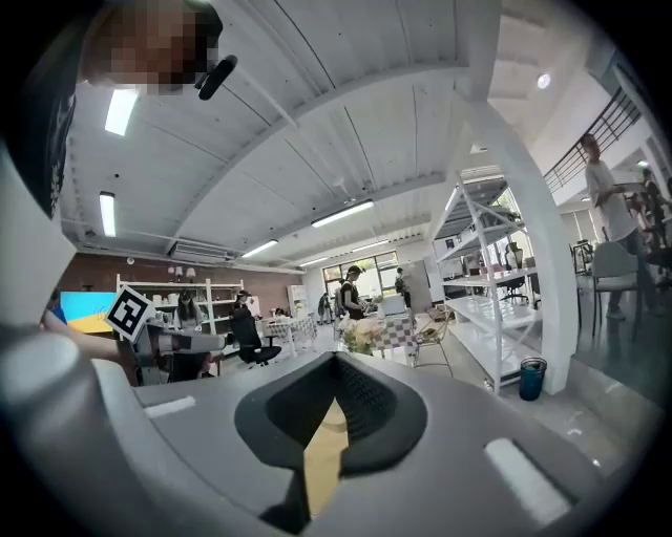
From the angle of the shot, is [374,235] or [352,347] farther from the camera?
[374,235]

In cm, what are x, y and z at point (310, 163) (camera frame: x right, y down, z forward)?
(-33.7, -148.2, 186.1)

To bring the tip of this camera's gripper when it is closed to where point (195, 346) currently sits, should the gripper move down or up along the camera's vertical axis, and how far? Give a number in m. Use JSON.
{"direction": "down", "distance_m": 0.056}

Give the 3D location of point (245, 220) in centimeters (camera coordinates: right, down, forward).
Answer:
(-181.4, -105.4, 284.6)

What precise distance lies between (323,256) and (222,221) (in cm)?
299.2

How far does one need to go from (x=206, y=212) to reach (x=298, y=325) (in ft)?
8.96

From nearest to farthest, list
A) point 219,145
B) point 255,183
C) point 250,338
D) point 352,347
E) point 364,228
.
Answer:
point 352,347
point 219,145
point 255,183
point 250,338
point 364,228

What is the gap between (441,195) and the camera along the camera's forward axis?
2.77m

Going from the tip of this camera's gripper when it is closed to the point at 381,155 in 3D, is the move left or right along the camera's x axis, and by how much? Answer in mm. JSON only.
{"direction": "right", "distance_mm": 661}

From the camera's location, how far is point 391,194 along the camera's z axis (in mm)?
2618

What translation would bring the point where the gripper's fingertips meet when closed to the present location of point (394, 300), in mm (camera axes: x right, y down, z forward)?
(797, 317, 1925)

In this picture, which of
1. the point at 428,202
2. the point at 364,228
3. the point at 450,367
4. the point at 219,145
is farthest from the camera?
the point at 364,228

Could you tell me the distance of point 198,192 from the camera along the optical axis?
1.75m

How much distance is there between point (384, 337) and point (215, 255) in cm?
423.9

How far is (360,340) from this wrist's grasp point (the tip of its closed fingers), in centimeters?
45.9

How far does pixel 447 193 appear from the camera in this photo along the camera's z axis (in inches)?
99.15

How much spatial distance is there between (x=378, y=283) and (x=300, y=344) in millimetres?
2895

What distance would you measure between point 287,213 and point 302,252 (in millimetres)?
2142

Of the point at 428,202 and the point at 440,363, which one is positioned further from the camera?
the point at 428,202

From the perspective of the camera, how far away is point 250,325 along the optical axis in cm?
241.7

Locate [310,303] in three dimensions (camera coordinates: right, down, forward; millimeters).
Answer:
(-804, 983, 4970)

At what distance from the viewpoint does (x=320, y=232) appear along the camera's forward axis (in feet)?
13.73

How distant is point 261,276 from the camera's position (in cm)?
524.4

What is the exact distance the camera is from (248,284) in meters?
4.79

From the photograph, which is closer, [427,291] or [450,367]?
[450,367]

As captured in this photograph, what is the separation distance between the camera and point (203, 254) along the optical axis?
321.1 cm

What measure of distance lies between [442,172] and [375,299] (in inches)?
101.80
